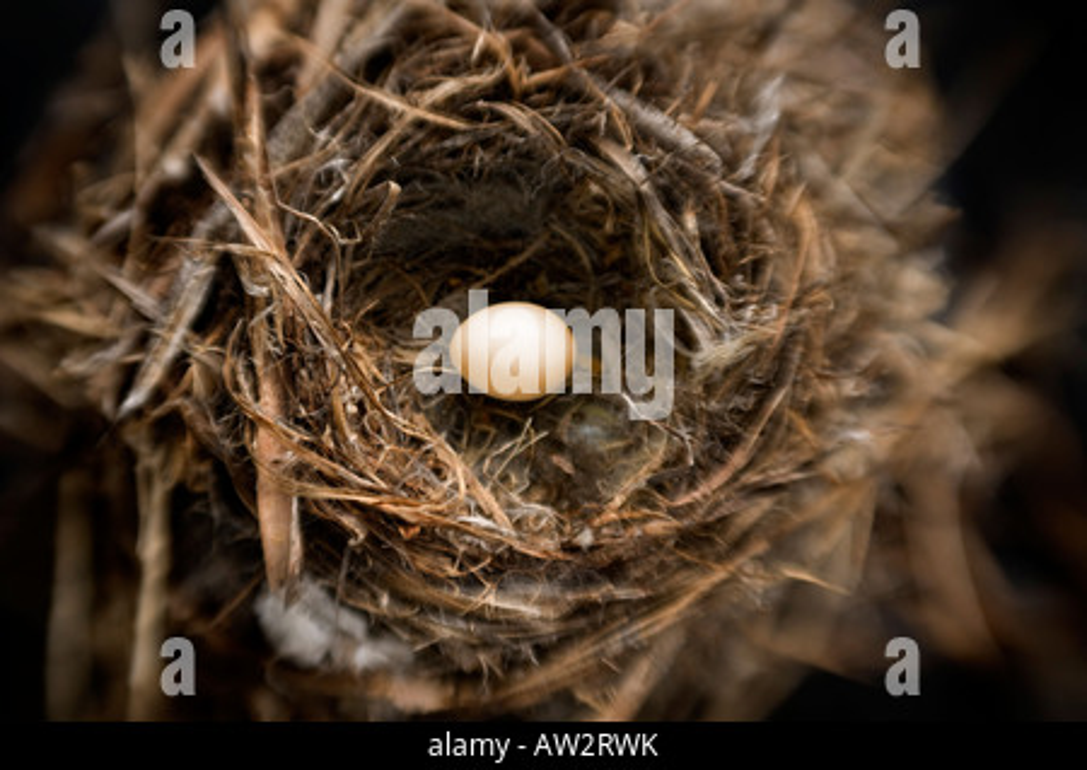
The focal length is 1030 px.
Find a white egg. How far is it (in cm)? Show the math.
Position in the image: (513, 351)
Endpoints: (450, 346), (573, 356)
Apparent size = sqrt((573 - 450)^2 + (356 - 346)^2) = 123 px
True size: about 1.8 cm
Depth = focal length * true size / apparent size = 1030 * 1.8 / 123 = 15.1 cm
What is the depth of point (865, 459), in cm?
13.5
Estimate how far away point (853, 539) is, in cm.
13.5
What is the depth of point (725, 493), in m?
0.134
